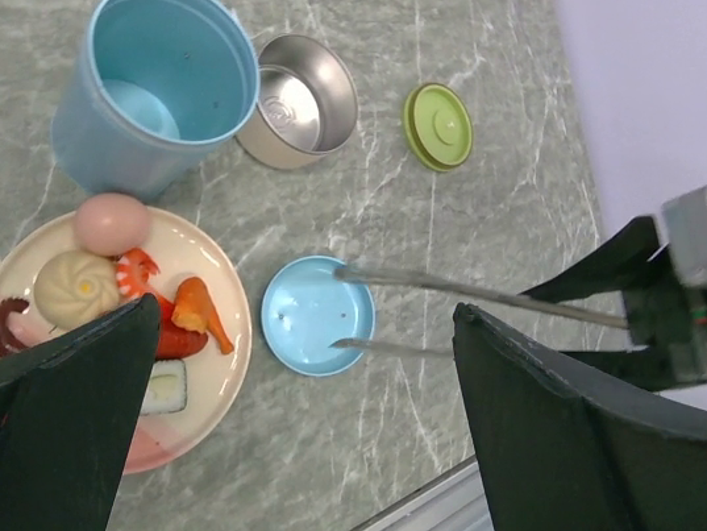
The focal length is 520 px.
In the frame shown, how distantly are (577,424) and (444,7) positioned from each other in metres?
0.74

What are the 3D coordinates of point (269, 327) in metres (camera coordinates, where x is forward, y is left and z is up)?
(0.478, 0.079, -0.057)

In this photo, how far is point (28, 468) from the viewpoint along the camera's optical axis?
8.3cm

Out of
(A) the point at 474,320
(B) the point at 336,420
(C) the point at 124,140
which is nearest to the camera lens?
(A) the point at 474,320

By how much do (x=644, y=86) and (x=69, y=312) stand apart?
916mm

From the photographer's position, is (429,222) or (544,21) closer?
(429,222)

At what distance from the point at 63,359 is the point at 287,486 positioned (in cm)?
43.1

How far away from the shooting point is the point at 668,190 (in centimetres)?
86.8

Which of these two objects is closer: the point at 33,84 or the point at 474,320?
the point at 474,320

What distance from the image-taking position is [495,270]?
2.326 feet

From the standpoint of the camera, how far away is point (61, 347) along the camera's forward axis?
100 mm

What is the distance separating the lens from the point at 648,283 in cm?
33.0

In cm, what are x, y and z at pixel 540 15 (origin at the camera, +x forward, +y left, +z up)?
(86.7, -31.4, 42.1)

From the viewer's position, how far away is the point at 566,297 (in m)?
0.36

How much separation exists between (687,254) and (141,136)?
0.29 metres

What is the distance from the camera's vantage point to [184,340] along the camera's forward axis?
0.40m

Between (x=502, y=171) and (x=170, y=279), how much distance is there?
0.51 m

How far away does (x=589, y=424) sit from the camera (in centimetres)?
7.6

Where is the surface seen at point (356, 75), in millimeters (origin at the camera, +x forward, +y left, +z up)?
(594, -3, 221)

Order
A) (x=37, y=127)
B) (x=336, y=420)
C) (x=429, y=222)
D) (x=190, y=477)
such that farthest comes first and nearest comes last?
(x=429, y=222)
(x=336, y=420)
(x=190, y=477)
(x=37, y=127)

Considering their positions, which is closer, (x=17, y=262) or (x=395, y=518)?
(x=17, y=262)

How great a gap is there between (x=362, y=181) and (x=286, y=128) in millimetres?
109

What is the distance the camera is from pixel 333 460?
0.52 m
